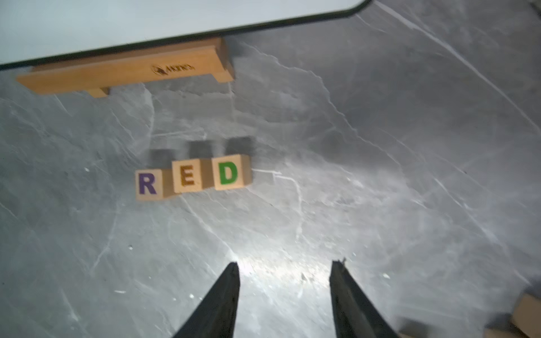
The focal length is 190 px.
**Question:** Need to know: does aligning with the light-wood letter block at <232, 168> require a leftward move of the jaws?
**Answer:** Yes

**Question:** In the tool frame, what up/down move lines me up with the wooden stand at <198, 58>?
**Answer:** Up: 92 mm

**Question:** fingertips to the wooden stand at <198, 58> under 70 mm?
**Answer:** No

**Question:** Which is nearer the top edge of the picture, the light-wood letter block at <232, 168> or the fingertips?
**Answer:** The light-wood letter block at <232, 168>

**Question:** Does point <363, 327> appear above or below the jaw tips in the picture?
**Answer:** Below

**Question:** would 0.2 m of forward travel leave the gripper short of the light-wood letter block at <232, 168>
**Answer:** No

